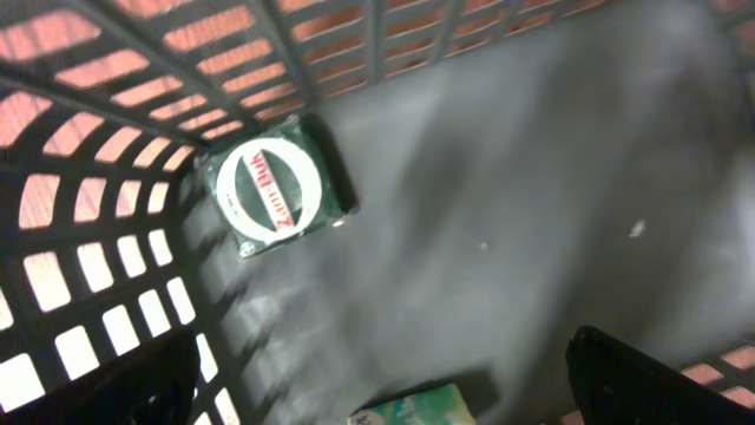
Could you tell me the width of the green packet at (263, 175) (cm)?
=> 6.2 cm
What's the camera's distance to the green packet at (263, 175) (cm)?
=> 20.7 cm
